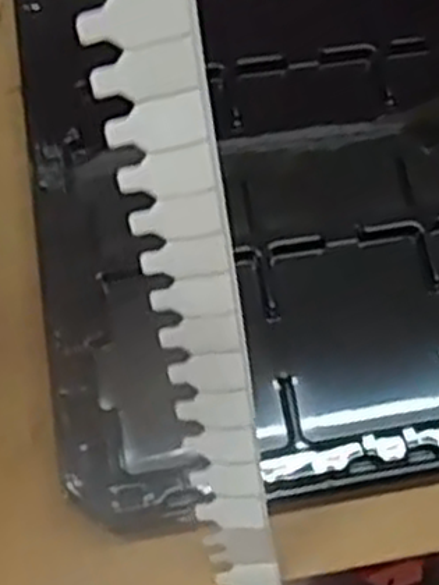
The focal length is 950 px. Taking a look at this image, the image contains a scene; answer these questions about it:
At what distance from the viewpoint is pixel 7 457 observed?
0.488m

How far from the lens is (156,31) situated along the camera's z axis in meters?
0.243

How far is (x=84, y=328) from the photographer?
457 millimetres

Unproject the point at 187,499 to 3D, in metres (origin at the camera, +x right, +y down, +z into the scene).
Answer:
(-0.014, 0.095, 0.447)

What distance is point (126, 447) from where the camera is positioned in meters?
0.450

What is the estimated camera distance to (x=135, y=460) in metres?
0.449

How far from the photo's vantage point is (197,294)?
33.4 cm

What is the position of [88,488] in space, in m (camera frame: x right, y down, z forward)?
(-0.058, 0.088, 0.441)

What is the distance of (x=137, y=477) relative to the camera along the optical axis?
0.447m

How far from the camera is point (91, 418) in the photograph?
45.0cm

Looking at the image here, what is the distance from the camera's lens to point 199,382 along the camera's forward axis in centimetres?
36.7

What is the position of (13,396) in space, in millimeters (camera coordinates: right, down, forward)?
(-104, 52, 495)
